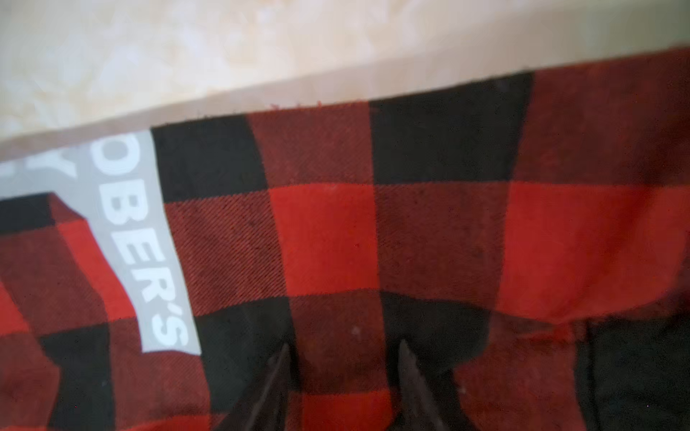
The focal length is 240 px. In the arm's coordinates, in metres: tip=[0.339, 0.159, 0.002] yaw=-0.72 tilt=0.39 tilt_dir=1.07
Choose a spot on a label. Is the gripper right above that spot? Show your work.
Label: pixel (149, 242)
Where the gripper would land: (340, 354)
Error right in the image ~ -0.067 m
Error up in the image ~ 0.042 m
Image right, in the arm's axes = (cos(yaw), sin(yaw)) = (cos(-0.72), sin(-0.72)) = (0.752, -0.659)
Image up, in the arm's axes = (-sin(yaw), cos(yaw)) = (0.659, 0.752)
Move = error right * image right + error up * image up = -0.067 * (0.752, -0.659) + 0.042 * (0.659, 0.752) = (-0.023, 0.076) m
Target = tip + move = (0.339, 0.159) + (-0.023, 0.076) = (0.316, 0.235) m
Distance to move = sqrt((-0.023)**2 + 0.076**2) = 0.079 m
Lined up (within 0.02 m)? 0.079 >= 0.02, so no
